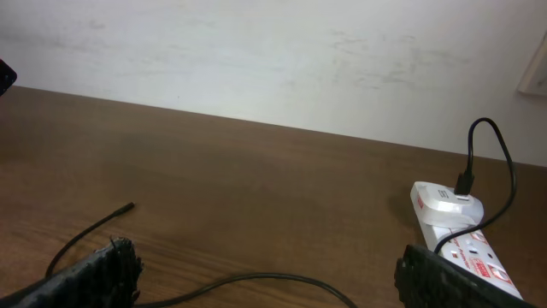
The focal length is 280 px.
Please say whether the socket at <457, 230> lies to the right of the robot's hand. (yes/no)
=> yes
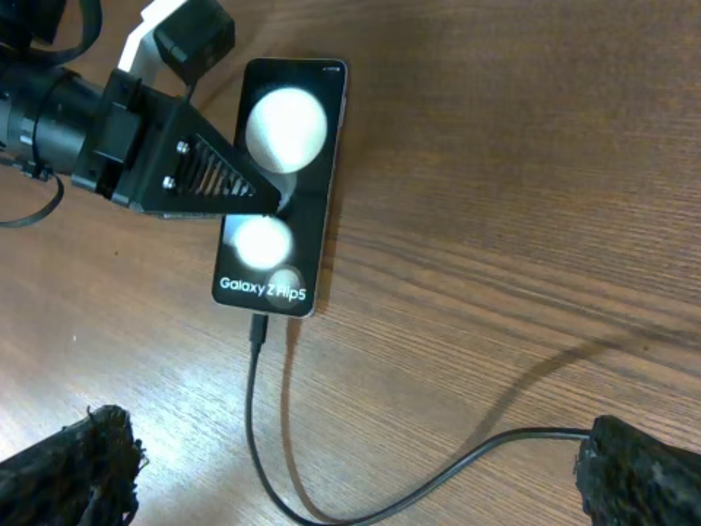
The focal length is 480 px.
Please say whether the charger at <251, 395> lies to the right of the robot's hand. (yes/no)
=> no
